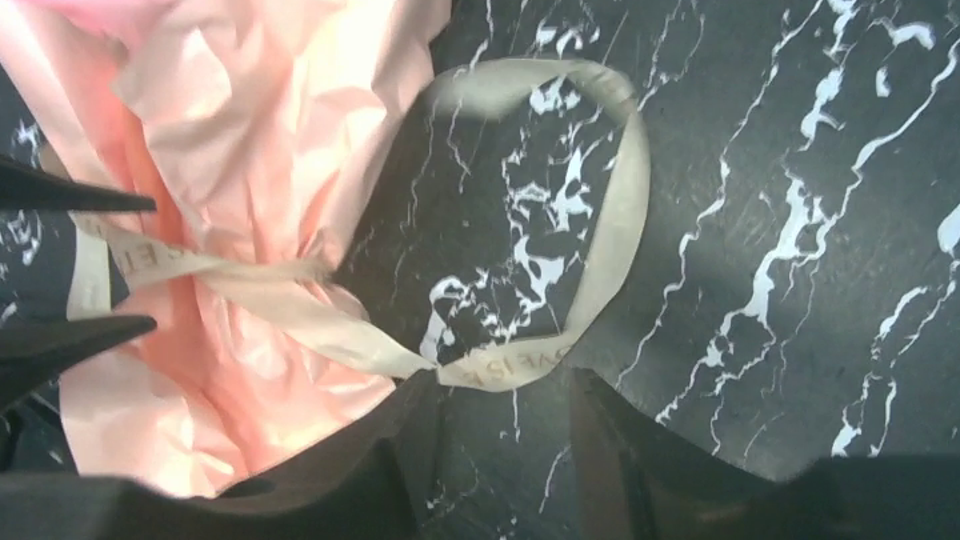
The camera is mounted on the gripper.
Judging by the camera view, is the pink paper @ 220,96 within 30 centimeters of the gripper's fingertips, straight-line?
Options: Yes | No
Yes
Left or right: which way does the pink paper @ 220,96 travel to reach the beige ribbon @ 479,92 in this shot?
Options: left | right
right
